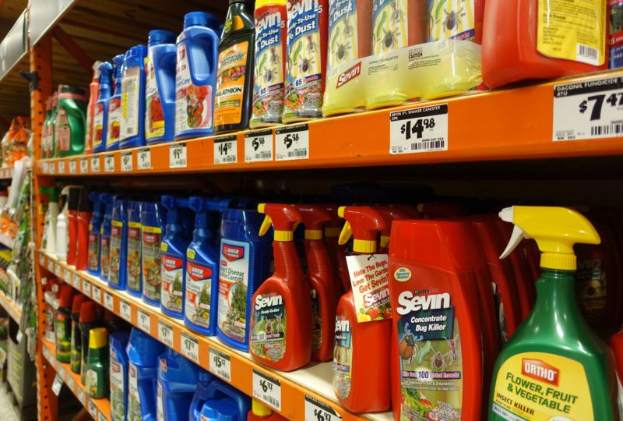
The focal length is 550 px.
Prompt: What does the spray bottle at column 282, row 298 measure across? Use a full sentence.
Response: The spray bottle at column 282, row 298 has a width of 90 mm.

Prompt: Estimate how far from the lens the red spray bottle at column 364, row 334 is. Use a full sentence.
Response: The depth at the red spray bottle at column 364, row 334 is 729 mm.

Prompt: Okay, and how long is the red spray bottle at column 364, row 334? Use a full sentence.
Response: Along its longest axis, the red spray bottle at column 364, row 334 measures 273 mm.

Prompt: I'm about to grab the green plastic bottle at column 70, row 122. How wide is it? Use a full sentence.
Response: A grasp on the green plastic bottle at column 70, row 122 requires a jaw opening of about 99 mm.

